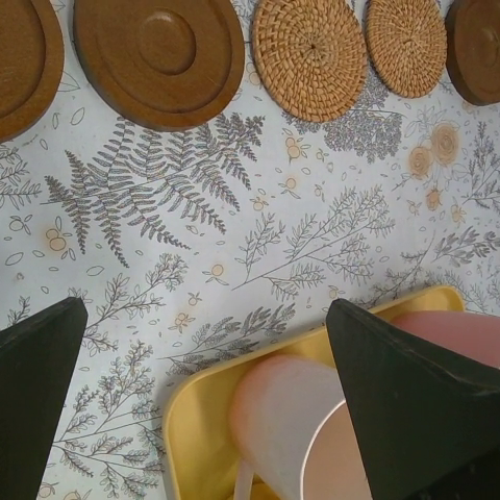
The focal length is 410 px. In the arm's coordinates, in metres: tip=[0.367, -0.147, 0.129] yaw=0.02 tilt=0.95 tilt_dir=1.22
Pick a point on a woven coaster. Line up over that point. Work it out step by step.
Woven coaster: at (308, 44)
Going straight down, the gripper lands at: (122, 282)
Gap right in the picture ≈ 0.135 m
Gap up in the picture ≈ 0.174 m
Picture right, in the arm's axes = (cos(yaw), sin(yaw)) = (cos(0.02), sin(0.02)) = (1.000, 0.020)
Picture up, in the arm's axes = (-sin(yaw), cos(yaw)) = (-0.020, 1.000)
Move = gap right * picture right + gap up * picture up = 0.135 * (1.000, 0.020) + 0.174 * (-0.020, 1.000) = (0.132, 0.177) m
New position = tip + move = (0.367, -0.147) + (0.132, 0.177) = (0.499, 0.030) m
Distance to move = sqrt(0.132^2 + 0.177^2) = 0.221 m
Lined up to begin with (within 0.02 m)? 0.221 >= 0.02, so no
